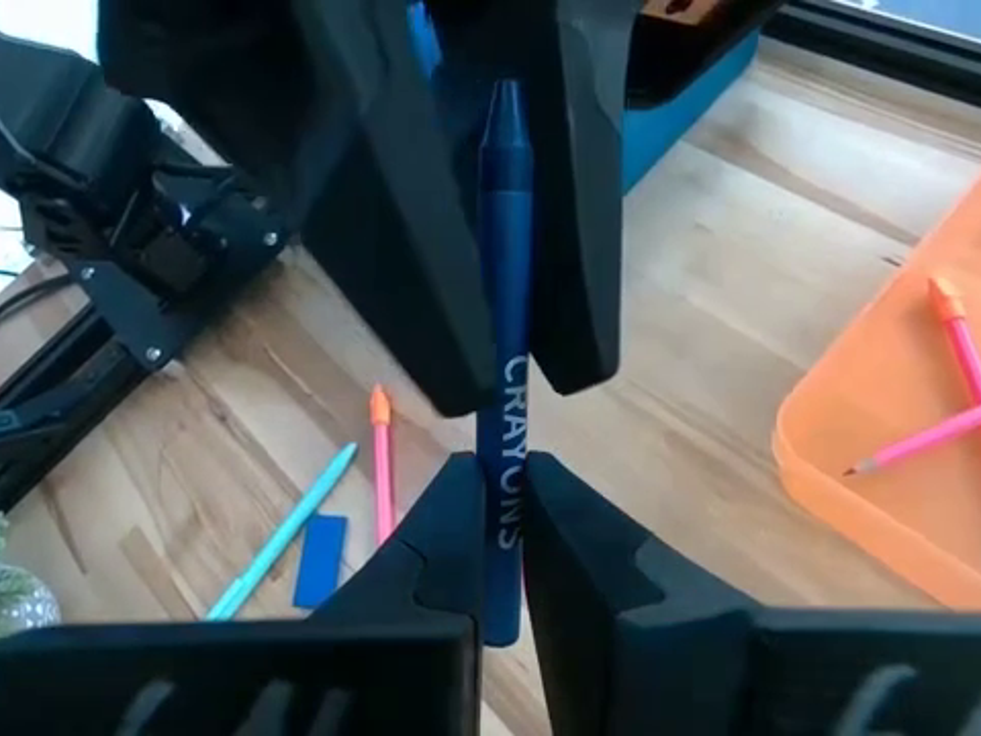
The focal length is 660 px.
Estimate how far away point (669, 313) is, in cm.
36.4
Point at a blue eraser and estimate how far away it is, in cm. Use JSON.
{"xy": [323, 532], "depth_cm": 36.4}
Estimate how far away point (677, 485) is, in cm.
32.4
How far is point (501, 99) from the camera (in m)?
0.092
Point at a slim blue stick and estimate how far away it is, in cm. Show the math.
Position in the image: (505, 164)
Opposite edges: (502, 645), (506, 80)
Apparent size = √((506 - 502)² + (645 - 80)²) = 565 px
Real size ≈ 8.4 cm
Depth = focal length · real size / apparent size = 660 · 8.4 / 565 = 9.8 cm
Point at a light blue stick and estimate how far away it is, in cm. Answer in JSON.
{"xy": [242, 585], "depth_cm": 36.1}
